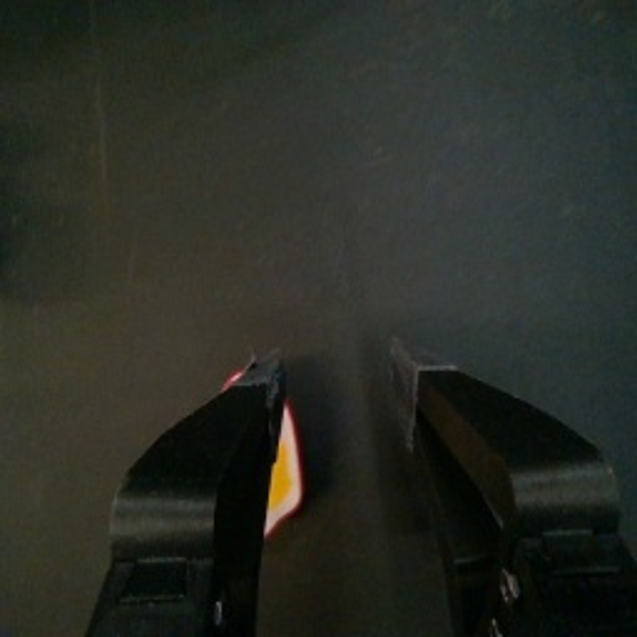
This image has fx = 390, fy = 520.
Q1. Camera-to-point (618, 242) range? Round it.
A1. 0.17 metres.

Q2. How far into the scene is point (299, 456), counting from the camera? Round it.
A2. 0.19 metres.

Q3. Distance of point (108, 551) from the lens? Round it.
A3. 0.07 metres.

